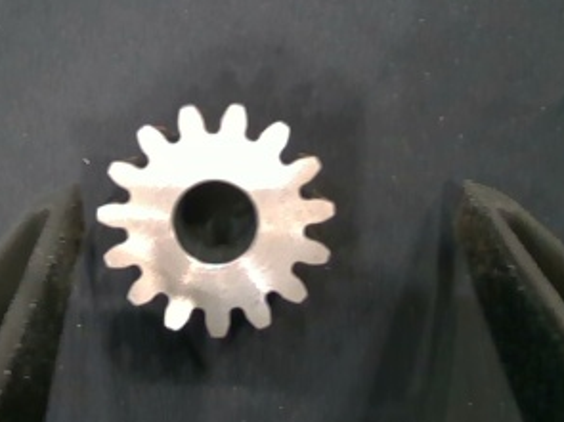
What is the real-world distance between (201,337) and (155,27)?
68 mm

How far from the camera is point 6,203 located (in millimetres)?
131

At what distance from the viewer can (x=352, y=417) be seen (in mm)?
143

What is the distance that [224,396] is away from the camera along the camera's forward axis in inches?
5.53

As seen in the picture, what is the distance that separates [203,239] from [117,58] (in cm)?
4.3

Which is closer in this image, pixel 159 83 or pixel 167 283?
pixel 167 283

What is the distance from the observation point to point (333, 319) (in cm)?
14.0

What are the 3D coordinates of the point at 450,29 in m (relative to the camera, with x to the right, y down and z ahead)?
(0.034, -0.037, 0.134)

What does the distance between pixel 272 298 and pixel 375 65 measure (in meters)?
0.05

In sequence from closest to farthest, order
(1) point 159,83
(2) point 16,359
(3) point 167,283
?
(2) point 16,359, (3) point 167,283, (1) point 159,83

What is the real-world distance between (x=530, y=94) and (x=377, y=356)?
65mm

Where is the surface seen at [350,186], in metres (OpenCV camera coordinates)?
(0.014, -0.005, 0.136)

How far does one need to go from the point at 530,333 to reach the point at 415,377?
0.162 feet

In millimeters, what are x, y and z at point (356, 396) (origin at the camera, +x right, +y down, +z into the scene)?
(16, 42, 142)

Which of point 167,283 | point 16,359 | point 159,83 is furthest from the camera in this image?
point 159,83

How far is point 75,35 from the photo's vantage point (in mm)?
128

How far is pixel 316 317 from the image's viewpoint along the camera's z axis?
0.14 meters

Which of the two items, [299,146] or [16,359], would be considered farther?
[299,146]

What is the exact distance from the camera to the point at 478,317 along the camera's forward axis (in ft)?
0.47

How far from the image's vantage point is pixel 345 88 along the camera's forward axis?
133 millimetres

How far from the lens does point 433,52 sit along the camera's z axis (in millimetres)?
134

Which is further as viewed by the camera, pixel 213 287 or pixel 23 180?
pixel 23 180

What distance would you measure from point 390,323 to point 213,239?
0.04 metres
